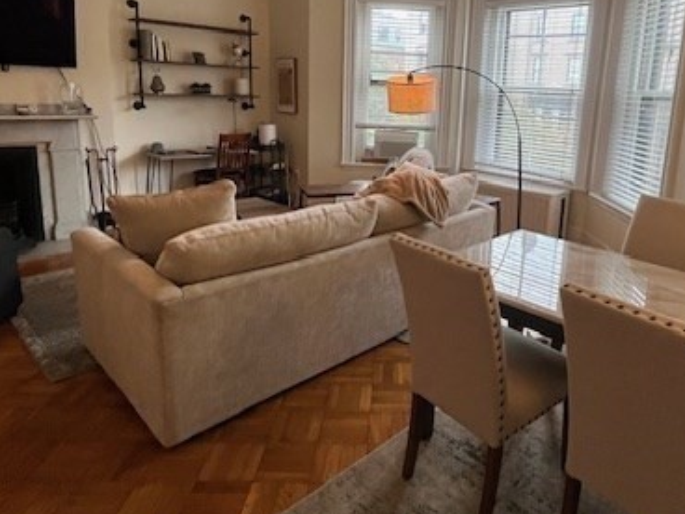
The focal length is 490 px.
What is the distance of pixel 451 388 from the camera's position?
1.59 m

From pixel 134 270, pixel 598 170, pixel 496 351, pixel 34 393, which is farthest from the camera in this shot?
pixel 598 170

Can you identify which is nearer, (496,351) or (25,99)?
(496,351)

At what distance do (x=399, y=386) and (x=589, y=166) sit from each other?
2.69m

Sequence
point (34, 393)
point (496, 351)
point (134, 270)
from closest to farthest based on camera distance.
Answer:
point (496, 351) < point (134, 270) < point (34, 393)

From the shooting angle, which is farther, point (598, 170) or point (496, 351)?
point (598, 170)

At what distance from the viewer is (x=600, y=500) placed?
68.1 inches

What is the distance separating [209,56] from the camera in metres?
4.98

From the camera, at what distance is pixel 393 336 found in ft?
8.94

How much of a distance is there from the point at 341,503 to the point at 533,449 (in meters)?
0.76

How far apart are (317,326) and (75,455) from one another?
96 cm

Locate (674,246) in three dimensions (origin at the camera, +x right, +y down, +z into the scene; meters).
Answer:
(1.43, -0.04, 1.95)

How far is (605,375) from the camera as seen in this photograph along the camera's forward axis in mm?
1120

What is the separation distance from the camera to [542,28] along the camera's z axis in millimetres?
3970

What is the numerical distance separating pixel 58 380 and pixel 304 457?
125 centimetres

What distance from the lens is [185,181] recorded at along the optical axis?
5213 millimetres

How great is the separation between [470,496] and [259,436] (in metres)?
0.84

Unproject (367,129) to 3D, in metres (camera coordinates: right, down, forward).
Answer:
(0.28, -1.34, 4.97)

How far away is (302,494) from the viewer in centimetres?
187

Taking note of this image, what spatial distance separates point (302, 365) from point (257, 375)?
0.72 feet

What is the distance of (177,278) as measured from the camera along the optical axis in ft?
6.21

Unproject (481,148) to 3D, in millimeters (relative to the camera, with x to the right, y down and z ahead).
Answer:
(1406, -1102, 4697)

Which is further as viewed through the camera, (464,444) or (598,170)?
(598,170)
